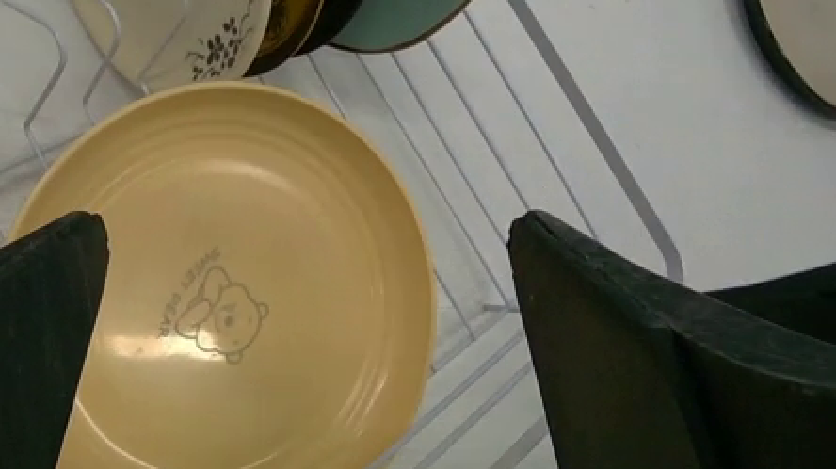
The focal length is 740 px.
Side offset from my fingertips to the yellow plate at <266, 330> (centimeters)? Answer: Probably 2.5 cm to the left.
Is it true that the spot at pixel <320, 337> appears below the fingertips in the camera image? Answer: Yes.
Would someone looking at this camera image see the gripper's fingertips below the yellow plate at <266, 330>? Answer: No.
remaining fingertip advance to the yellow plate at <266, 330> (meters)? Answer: 0.059 m from the fingertips.
